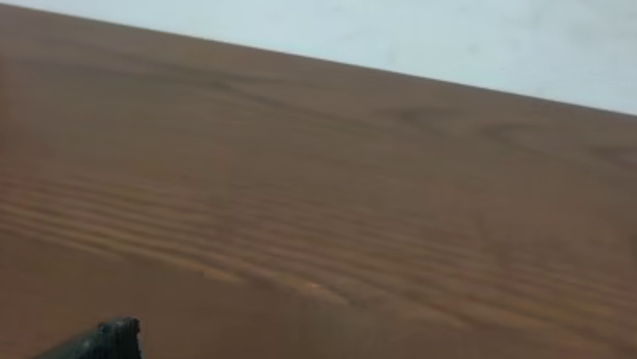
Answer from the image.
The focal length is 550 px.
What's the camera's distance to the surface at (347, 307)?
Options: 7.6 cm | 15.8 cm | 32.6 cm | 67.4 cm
32.6 cm
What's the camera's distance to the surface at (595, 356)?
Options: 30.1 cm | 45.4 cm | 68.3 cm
30.1 cm
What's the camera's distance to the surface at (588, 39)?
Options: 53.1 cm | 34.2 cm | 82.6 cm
53.1 cm
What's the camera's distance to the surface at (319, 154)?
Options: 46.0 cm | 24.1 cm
46.0 cm
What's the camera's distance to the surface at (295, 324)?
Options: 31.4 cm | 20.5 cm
31.4 cm
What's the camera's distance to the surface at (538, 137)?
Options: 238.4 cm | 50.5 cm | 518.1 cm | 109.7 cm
50.5 cm
